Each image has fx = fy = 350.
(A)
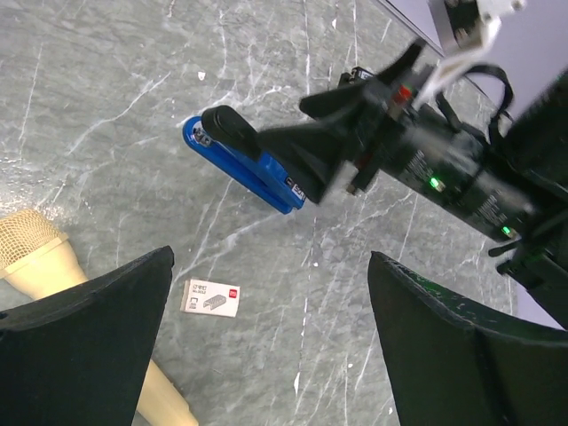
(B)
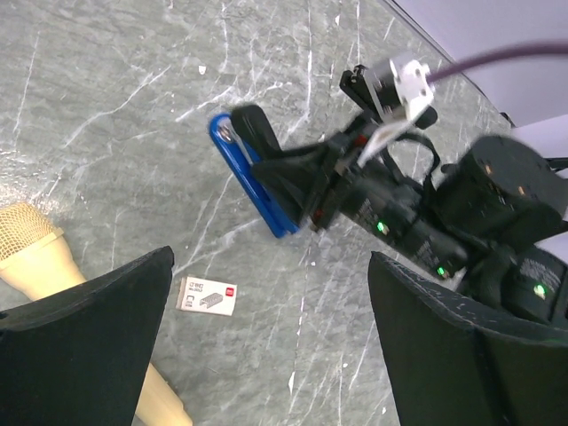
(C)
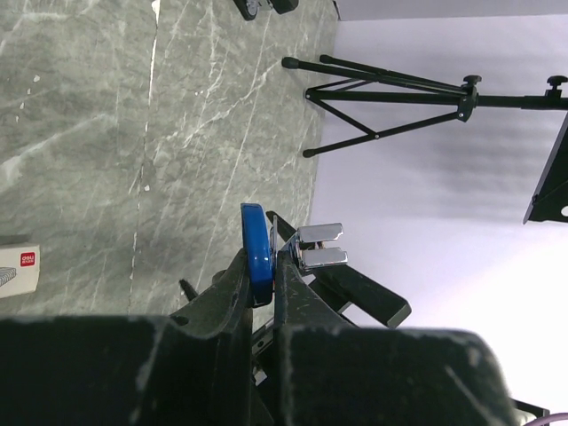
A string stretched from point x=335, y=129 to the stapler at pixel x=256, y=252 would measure 823 millimeters.
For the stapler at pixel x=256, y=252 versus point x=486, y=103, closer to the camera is the stapler at pixel x=256, y=252.
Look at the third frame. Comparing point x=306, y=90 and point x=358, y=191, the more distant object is point x=358, y=191.
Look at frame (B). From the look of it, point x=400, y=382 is 106 millimeters from the camera.
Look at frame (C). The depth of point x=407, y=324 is 859 millimeters.
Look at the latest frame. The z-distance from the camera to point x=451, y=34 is 808 millimeters.
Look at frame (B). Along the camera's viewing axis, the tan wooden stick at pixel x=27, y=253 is 228 millimeters out.
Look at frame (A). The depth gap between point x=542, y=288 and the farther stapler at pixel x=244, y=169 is 161 millimeters.
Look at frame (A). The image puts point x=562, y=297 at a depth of 217 millimeters.
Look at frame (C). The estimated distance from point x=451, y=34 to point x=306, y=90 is 410 millimeters.
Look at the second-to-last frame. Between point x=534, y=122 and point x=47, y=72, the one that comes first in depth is point x=47, y=72.
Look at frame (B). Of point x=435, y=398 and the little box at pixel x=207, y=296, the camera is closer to point x=435, y=398.
